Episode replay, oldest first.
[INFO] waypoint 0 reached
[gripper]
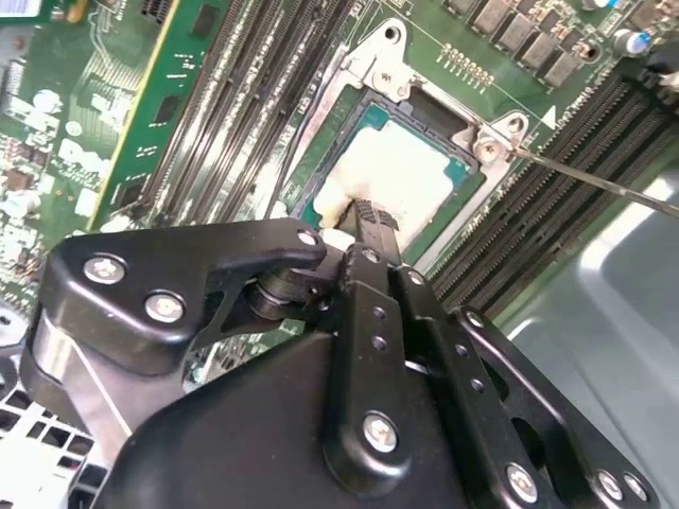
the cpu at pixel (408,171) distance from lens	15.6 cm.
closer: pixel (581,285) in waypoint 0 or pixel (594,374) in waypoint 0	Pixel (594,374) in waypoint 0.
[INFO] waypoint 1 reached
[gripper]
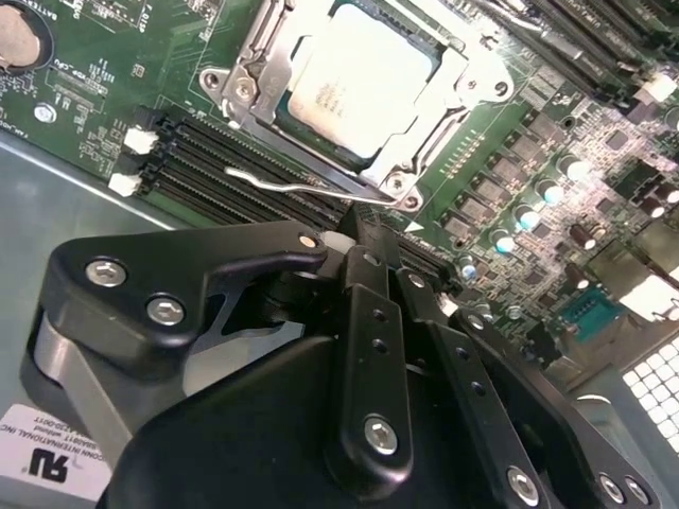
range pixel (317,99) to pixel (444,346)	10.3 cm.
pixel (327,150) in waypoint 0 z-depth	15.8 cm.
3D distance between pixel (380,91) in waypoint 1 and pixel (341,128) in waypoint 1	2.0 cm.
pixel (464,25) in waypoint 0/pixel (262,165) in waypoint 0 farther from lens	Pixel (262,165) in waypoint 0.
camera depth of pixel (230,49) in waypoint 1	15.3 cm.
